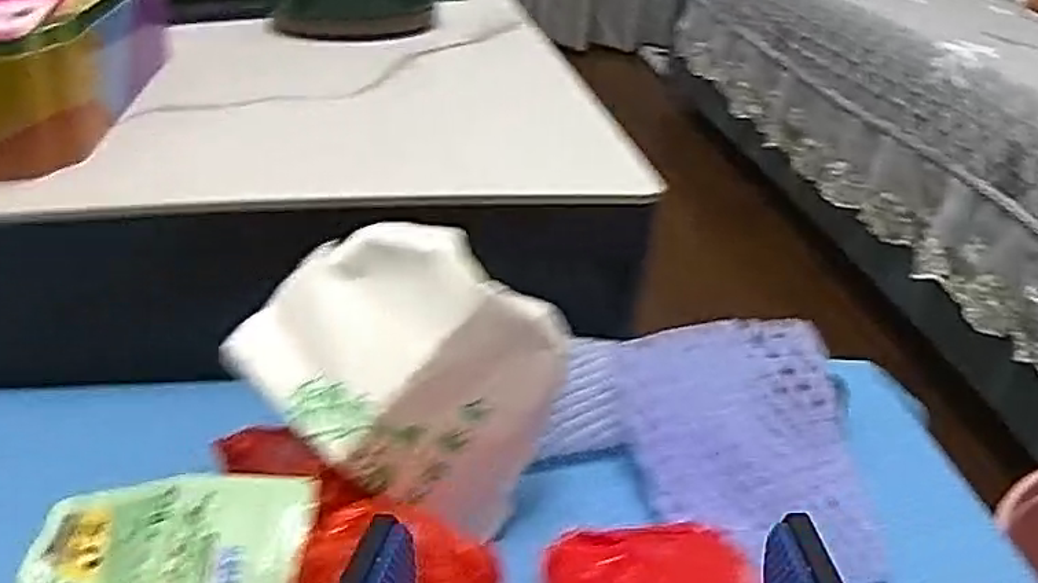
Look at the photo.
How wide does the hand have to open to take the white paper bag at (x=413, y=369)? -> 118 millimetres
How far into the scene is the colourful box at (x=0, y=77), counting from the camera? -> 323 millimetres
